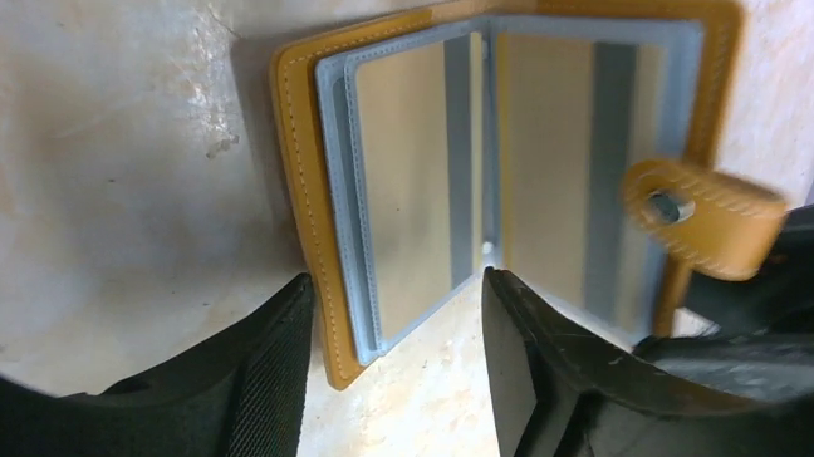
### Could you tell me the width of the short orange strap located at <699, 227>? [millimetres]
23 mm

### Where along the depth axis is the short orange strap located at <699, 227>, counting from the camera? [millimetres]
123 mm

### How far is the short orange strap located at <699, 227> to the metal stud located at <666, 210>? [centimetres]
0.8 cm

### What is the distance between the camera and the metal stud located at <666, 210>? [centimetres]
12.7 cm

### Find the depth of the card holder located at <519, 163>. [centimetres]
17.2 cm

